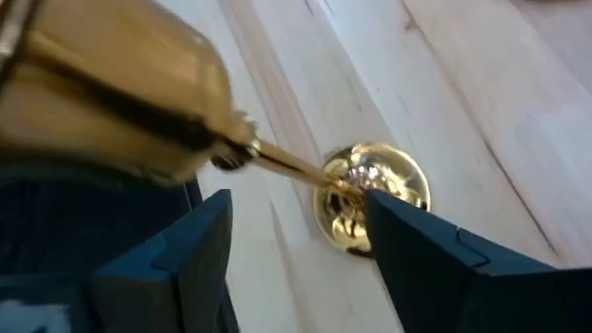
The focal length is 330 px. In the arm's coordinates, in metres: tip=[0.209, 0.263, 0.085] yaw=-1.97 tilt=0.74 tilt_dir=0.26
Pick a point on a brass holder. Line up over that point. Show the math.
Brass holder: pixel (372, 166)
Going straight down, the gripper lands at: (372, 212)
Error right in the picture ≈ 0.001 m
Error up in the picture ≈ 0.028 m
Picture right, in the arm's axes = (cos(yaw), sin(yaw)) = (cos(-1.97), sin(-1.97)) = (-0.389, -0.921)
Picture up, in the arm's axes = (-sin(yaw), cos(yaw)) = (0.921, -0.389)
Move = error right · picture right + error up · picture up = 0.001 · (-0.389, -0.921) + 0.028 · (0.921, -0.389) = (0.025, -0.012) m
Target = tip + move = (0.209, 0.263) + (0.025, -0.012) = (0.234, 0.251) m
Distance to move = √(0.025² + (-0.012)²) = 0.028 m
Already lined up (within 0.02 m)? 0.028 ≥ 0.02, so no
